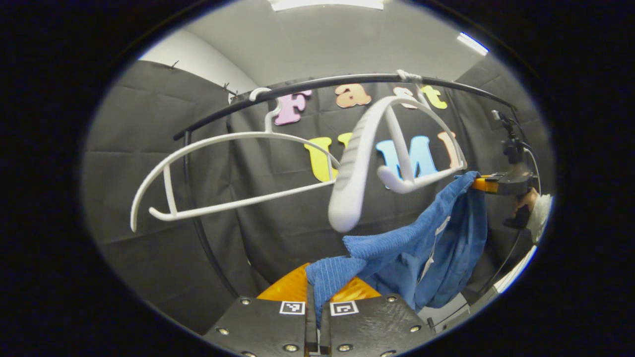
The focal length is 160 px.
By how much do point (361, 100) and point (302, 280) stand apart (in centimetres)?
111.6

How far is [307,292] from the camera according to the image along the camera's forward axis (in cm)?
8.2

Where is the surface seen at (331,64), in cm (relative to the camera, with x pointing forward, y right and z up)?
(196.5, 24.0, 219.7)

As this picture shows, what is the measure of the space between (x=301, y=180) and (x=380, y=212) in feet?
1.472

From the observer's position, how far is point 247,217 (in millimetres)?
841

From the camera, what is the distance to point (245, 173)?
86.7cm

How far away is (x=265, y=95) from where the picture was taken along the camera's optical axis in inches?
8.50

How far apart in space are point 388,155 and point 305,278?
84.0 cm

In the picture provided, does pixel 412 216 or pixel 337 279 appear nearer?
pixel 337 279

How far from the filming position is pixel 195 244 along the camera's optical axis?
1.781 feet

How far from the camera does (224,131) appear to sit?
91.6cm

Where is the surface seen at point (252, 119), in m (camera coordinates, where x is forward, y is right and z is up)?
(0.949, -0.441, 0.473)

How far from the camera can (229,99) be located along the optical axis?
1.014m

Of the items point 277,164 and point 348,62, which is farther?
point 348,62

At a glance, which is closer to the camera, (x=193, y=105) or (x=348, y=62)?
(x=193, y=105)

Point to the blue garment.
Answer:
(422, 258)

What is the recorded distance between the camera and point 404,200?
2.309 ft

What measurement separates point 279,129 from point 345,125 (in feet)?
1.371
